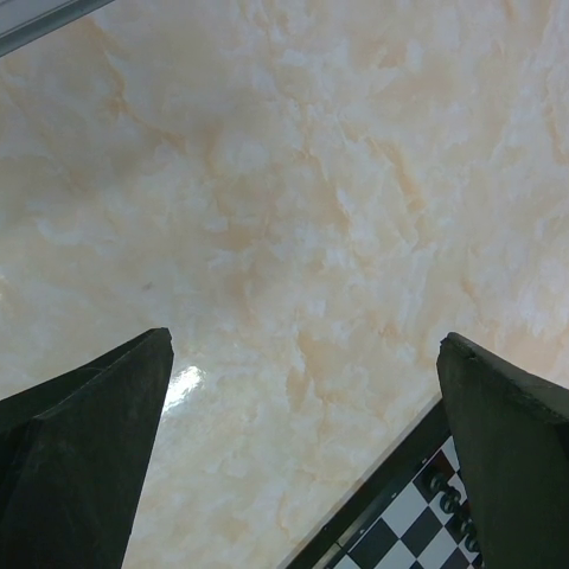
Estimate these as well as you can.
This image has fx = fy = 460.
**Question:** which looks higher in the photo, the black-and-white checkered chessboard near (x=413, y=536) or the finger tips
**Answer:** The finger tips.

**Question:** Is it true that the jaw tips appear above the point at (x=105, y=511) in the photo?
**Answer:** Yep.

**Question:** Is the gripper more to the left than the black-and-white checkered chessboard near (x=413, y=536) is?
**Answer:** Yep.

